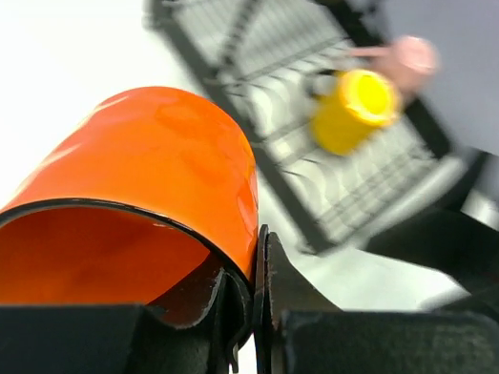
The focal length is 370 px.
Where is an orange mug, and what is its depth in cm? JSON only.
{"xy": [145, 194], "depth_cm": 9.6}
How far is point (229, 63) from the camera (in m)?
0.522
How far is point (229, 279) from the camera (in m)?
0.107
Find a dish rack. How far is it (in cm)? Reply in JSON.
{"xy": [249, 29], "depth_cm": 55.6}
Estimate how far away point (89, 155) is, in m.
0.104
